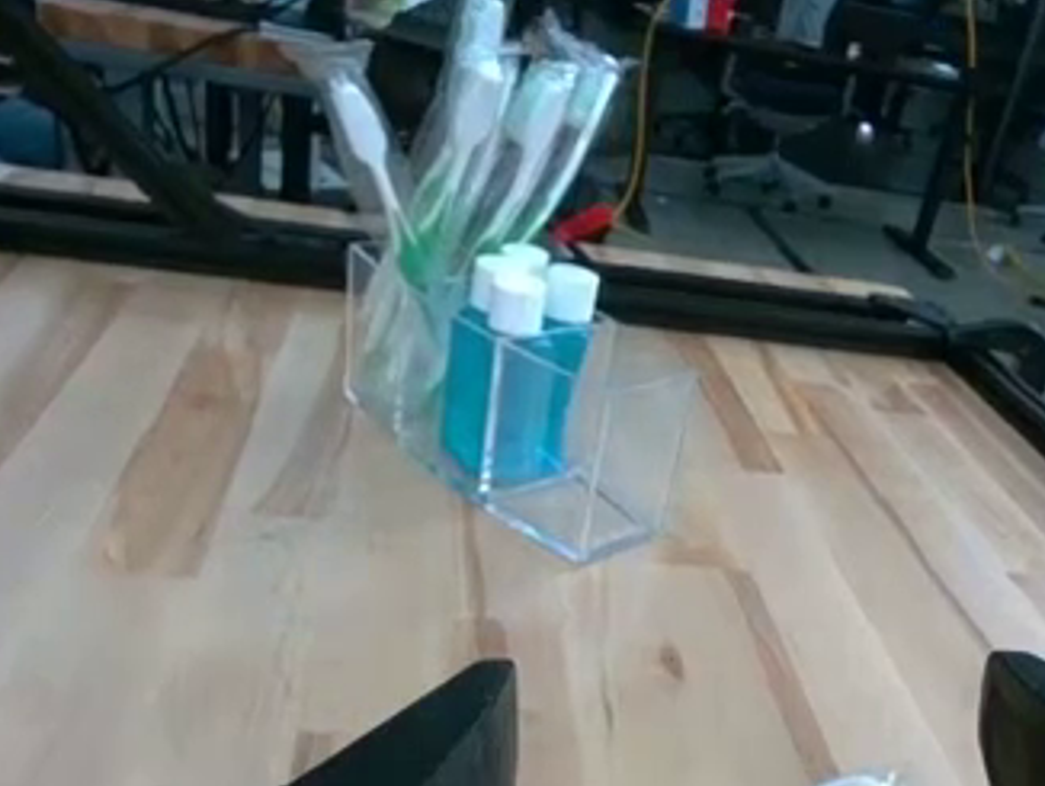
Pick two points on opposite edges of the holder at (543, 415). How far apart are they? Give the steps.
Actual size ≈ 16.7 cm
Opposite edges: (349, 367), (675, 464)
Size in pixels = √((675 - 349)² + (464 - 367)²) = 340 px
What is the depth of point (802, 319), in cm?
74.0
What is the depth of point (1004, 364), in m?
0.727
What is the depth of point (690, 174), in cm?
493.3
